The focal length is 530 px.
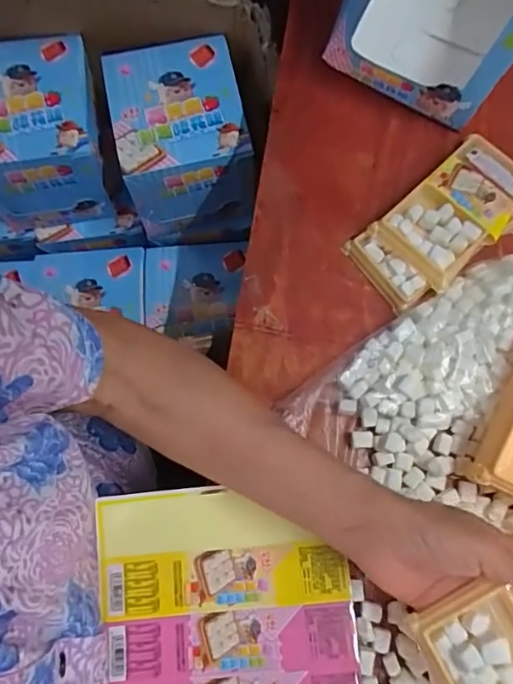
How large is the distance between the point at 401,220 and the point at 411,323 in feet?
0.278

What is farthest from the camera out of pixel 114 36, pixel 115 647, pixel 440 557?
pixel 114 36

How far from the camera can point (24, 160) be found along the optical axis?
1.953 feet

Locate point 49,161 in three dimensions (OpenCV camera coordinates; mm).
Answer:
(-230, -201, 599)

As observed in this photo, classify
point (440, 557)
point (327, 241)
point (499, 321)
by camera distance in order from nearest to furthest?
point (440, 557)
point (499, 321)
point (327, 241)

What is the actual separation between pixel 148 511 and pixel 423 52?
0.527 metres

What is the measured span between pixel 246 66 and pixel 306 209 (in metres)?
0.249

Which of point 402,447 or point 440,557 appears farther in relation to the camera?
point 402,447

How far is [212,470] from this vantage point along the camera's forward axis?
1.149ft

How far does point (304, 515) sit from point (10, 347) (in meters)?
0.197

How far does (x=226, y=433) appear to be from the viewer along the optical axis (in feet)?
1.083

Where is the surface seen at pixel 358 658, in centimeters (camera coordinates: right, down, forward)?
(6.9, 21.1, 35.2)

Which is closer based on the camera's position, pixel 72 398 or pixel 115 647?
pixel 72 398

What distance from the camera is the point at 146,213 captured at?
0.647 m

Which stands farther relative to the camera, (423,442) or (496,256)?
(496,256)

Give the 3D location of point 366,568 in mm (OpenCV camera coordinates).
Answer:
(67, 139, 323)

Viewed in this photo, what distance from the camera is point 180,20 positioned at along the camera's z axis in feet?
2.014

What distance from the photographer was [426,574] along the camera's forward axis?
0.312 m

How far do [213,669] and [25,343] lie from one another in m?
0.252

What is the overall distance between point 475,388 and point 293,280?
165 millimetres

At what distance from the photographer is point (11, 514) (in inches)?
10.43

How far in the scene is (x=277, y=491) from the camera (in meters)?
0.335

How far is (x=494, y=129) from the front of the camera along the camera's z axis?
19.03 inches
